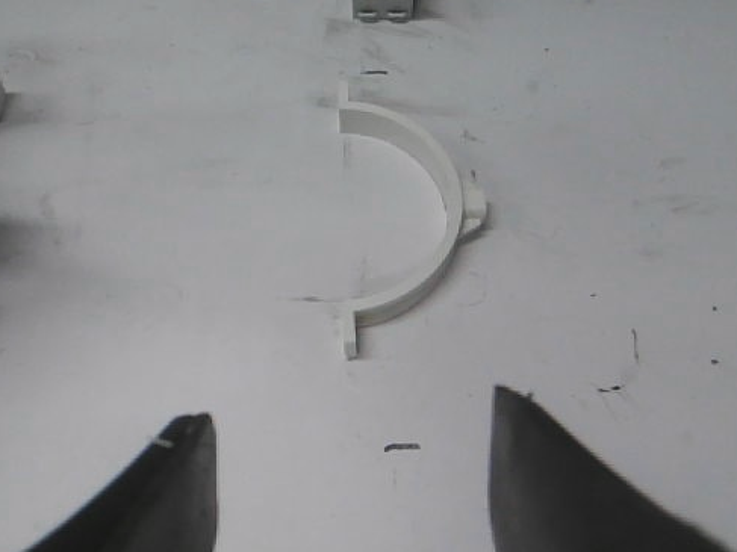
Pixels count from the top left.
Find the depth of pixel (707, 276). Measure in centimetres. Depth: 37.0 centimetres.
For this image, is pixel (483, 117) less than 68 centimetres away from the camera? Yes
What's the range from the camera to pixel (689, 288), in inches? The depth is 14.4 inches.
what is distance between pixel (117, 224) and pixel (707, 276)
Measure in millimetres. Roughly 295 millimetres in a straight line.
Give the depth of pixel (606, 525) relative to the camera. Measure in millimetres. Estimated at 80 millimetres.
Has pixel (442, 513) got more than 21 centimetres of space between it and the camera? Yes
